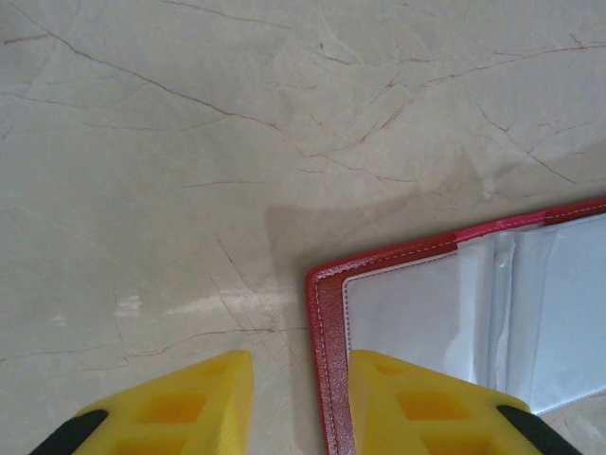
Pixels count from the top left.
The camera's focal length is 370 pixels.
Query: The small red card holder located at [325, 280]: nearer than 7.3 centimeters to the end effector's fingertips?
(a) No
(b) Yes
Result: (b) Yes
